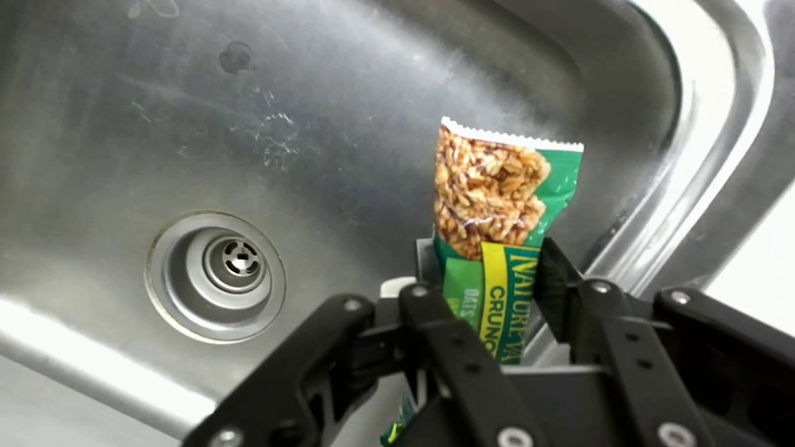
Hey, how wide's the round drain @ (216, 283)? Give it in mm.
115

